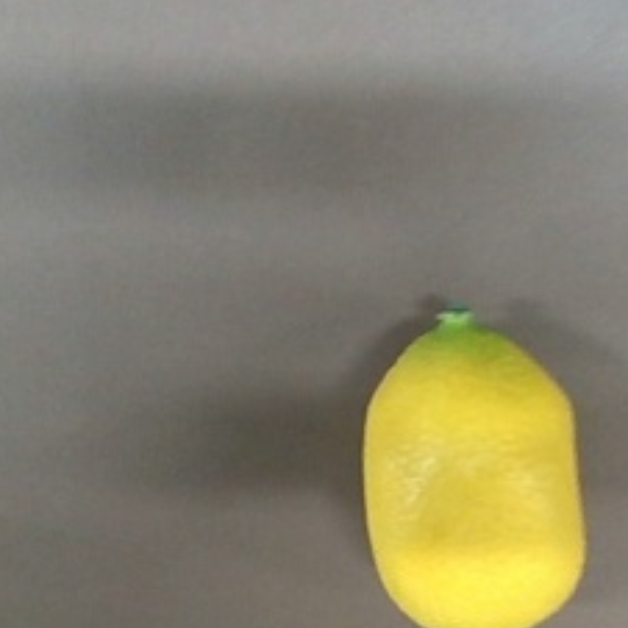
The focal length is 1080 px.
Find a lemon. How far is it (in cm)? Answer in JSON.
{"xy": [471, 454], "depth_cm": 26.8}
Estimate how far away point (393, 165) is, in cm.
30.7
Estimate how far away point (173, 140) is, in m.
0.31
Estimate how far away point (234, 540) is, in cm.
34.2
